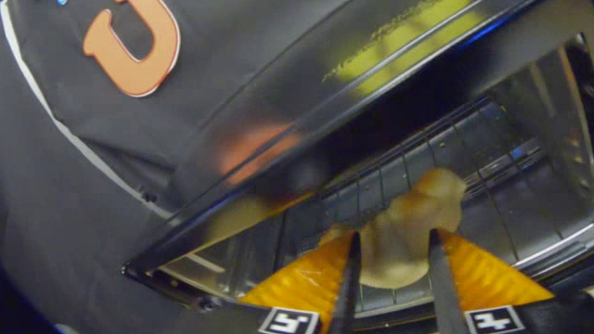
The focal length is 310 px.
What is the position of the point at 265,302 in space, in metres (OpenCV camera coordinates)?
(-0.014, 0.051, 0.090)

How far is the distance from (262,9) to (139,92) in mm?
404

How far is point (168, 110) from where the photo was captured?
0.708 metres

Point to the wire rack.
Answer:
[520, 168]

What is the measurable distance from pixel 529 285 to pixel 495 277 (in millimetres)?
14

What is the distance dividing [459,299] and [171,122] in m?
0.770

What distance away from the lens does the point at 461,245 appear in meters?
0.111

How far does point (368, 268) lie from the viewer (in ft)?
0.501

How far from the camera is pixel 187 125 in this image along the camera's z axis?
2.363ft

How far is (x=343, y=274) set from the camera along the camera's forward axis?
109 millimetres

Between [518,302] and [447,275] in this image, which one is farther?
[447,275]

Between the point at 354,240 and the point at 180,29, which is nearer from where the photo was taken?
the point at 354,240

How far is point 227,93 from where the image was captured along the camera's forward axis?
633 mm

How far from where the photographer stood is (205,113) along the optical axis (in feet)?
2.240

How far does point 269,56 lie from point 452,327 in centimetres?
59.1

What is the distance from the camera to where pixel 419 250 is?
140mm

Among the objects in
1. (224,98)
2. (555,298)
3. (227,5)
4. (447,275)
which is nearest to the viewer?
(555,298)

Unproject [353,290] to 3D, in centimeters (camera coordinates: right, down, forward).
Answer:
(1.6, 5.2, 9.9)
